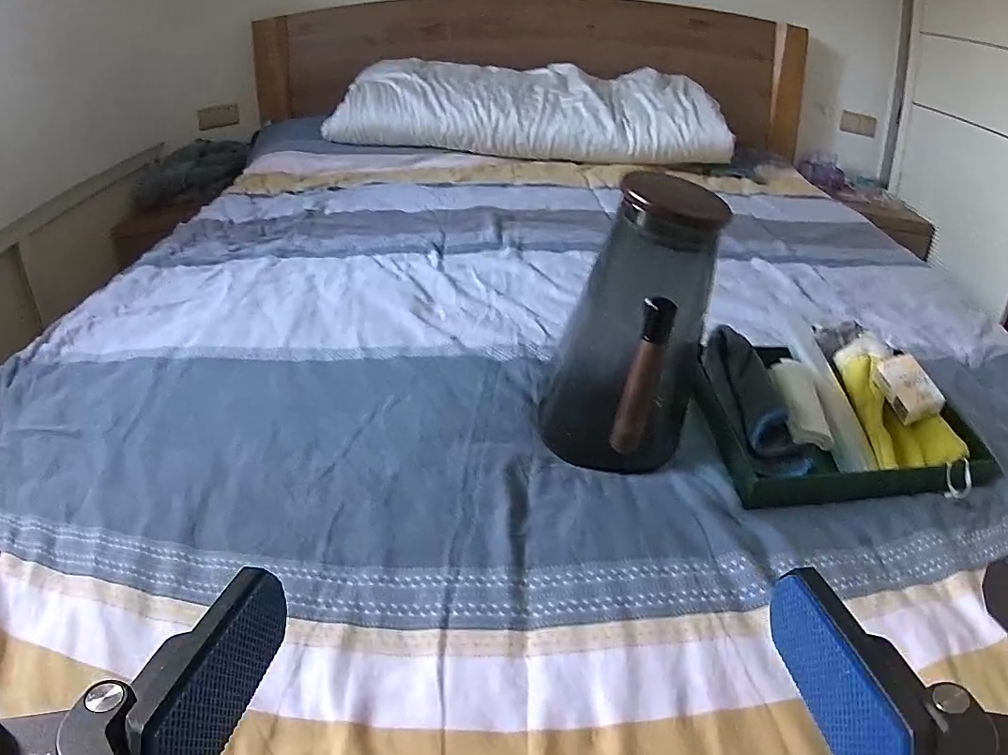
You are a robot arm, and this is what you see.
Question: Length of the straight line joining the dark green tray @ (867, 486) and the white pillow @ (534, 111)?
Answer: around 48.9 in

Question: Can you tell me whether the white pillow or the wooden headboard is closer to the camera?
Answer: the white pillow

Question: How wide should I open the fingers to get around the tall smoky-grey jug?
Answer: around 4.1 in

Question: Estimate the distance from the camera to the yellow cloth.
Answer: around 19.6 in

Question: Need the farther of the beige roll and the tall smoky-grey jug from the camera.
Answer: the beige roll

